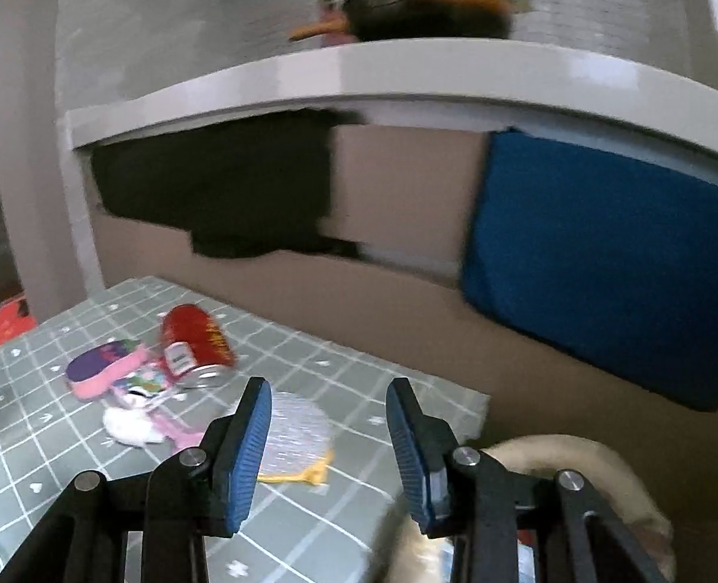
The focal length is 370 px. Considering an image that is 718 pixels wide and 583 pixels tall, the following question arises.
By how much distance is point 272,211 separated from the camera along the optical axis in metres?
0.421

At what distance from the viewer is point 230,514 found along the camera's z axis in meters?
0.063

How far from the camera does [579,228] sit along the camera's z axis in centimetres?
27.0

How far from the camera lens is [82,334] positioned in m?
0.429

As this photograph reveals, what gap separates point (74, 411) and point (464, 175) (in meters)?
0.476

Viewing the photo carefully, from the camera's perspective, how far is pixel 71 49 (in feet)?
1.809

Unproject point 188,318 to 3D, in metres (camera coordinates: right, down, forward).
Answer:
(-0.190, 0.031, 0.377)

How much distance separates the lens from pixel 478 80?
24.9 cm

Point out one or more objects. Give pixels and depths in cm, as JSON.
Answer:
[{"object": "dark pan", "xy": [424, 13], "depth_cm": 42.0}, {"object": "table", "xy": [34, 459], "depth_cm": 22.3}, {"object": "white counter", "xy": [389, 69], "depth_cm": 27.9}]

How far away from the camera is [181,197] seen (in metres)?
0.506

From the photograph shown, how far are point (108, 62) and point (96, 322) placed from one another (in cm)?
74.9

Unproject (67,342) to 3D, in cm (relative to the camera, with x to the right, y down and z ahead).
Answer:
(-43.0, 7.6, 40.9)

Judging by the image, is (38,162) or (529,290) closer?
(529,290)

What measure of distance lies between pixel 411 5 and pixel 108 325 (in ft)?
2.199

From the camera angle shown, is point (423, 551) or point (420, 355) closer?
point (423, 551)

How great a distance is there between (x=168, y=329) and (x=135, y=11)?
996mm

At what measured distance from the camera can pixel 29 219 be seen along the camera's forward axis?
0.625 m

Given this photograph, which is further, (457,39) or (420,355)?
(420,355)
